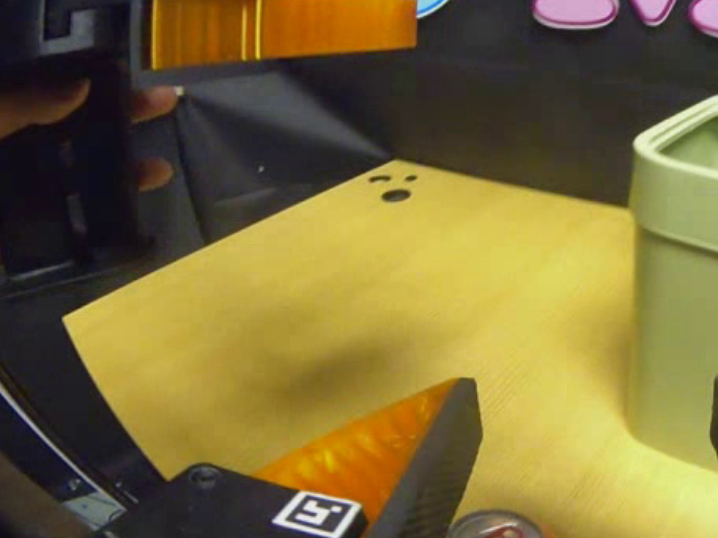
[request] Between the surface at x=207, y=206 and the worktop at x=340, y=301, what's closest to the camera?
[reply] worktop at x=340, y=301
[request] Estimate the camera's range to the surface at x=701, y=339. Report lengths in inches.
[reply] 10.2
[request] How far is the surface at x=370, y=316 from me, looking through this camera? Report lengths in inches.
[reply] 25.0
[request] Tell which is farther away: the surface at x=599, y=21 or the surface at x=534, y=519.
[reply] surface at x=599, y=21
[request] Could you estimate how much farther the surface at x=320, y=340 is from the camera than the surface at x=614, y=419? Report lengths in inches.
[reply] 8.1
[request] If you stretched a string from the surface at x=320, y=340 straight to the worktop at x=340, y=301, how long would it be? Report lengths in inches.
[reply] 3.3
